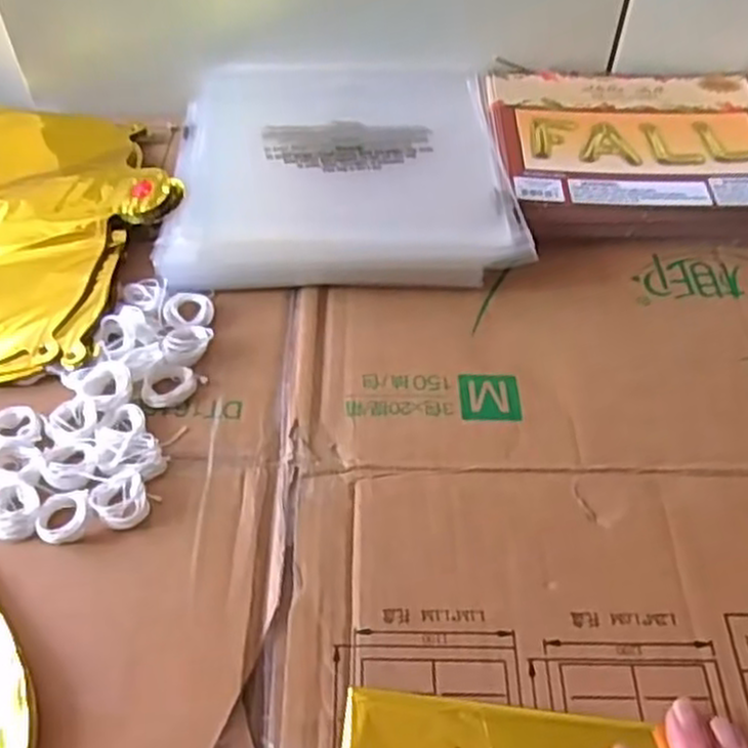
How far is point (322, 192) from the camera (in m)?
0.54
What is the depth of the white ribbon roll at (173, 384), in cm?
44.5
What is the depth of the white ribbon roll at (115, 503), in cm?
39.6
